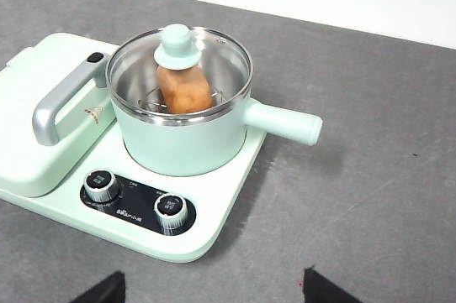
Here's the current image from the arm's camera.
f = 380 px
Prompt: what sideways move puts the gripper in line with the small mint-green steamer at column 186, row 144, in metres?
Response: left 0.028

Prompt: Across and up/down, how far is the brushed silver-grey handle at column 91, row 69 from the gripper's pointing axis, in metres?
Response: left 0.139, up 0.046

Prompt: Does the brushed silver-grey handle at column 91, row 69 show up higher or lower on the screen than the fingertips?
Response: higher

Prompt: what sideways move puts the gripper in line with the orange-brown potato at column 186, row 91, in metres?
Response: left 0.028

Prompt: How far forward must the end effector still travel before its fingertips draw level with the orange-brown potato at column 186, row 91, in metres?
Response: 0.308

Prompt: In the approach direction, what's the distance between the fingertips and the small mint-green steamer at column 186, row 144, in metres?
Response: 0.276

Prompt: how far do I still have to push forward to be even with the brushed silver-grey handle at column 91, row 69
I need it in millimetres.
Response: 353

